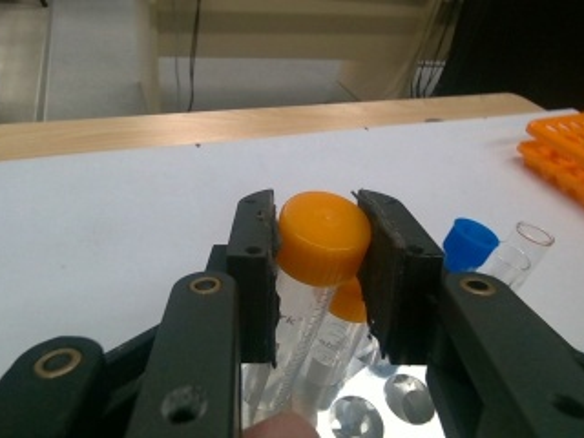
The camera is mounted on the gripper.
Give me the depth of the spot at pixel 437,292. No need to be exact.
Maybe 8 cm.
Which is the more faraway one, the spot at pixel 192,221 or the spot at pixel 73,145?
the spot at pixel 73,145
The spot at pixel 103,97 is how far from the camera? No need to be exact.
About 181 cm from the camera.
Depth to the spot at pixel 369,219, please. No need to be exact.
That's 10 cm.
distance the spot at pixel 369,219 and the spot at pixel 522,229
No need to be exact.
It comes to 10 cm.
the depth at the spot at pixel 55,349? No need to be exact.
The camera is 6 cm from the spot at pixel 55,349.
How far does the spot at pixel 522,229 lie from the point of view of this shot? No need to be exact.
Roughly 17 cm.
